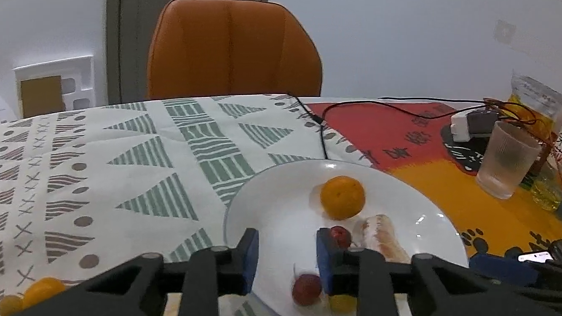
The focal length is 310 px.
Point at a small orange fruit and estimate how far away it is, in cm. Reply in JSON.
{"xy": [45, 287], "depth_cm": 14.5}
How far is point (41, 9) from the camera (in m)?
1.035
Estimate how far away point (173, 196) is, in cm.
29.3
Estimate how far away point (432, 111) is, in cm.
69.3
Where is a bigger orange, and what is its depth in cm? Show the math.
Location: (342, 194)
Edges: (333, 177), (352, 216)
Apparent size = sqrt((352 - 333)^2 + (216 - 177)^2) = 43 px
Physical size ≈ 4.1 cm
Depth = focal length * physical size / apparent size = 310 * 4.1 / 43 = 29.6 cm
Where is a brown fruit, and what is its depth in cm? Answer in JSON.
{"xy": [307, 287], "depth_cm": 21.0}
